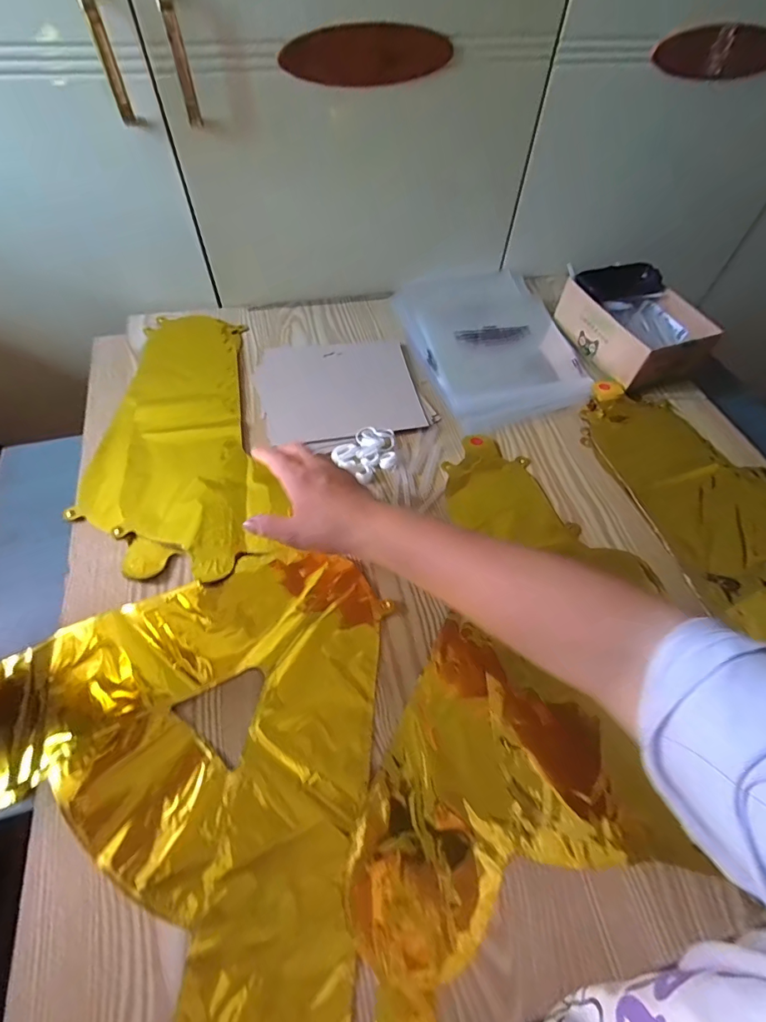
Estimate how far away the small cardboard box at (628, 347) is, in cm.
62.1
